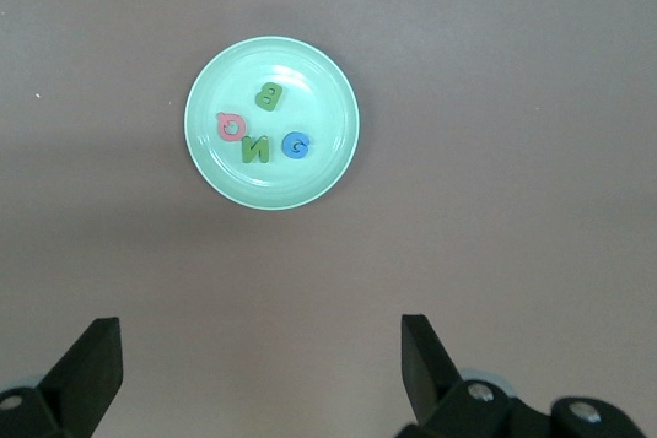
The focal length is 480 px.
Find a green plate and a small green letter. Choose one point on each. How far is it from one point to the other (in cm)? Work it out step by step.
Green plate: pixel (272, 107), depth ≈ 55.5 cm
Small green letter: pixel (253, 149), depth ≈ 56.1 cm
Difference in the image plane ≈ 5.3 cm
Depth difference = 56.1 − 55.5 = 0.6 cm
Distance = √(difference in the image plane² + depth difference²) = √(5.3² + 0.6²) = 5.3 cm
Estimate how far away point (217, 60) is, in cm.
53.0
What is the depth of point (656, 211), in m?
0.572
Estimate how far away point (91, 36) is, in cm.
55.2
